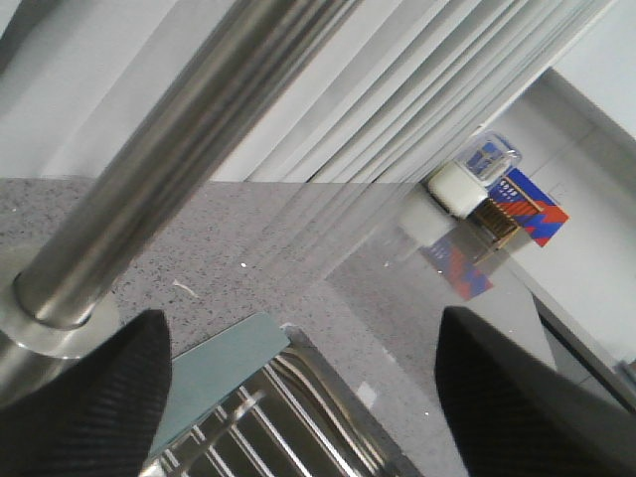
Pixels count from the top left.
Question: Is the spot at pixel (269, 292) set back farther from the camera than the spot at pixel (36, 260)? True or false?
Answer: true

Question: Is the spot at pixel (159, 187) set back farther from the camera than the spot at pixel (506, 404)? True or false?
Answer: true

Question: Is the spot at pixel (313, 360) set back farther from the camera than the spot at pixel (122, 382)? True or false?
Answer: true

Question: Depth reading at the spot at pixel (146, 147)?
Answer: About 5.1 inches from the camera.

